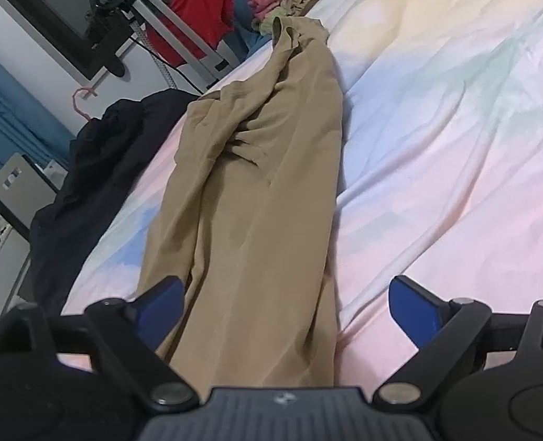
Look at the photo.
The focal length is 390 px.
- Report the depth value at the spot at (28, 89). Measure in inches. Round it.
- roughly 65 in
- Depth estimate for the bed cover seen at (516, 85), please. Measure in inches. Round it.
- roughly 10 in
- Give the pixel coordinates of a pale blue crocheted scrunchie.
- no pale blue crocheted scrunchie visible
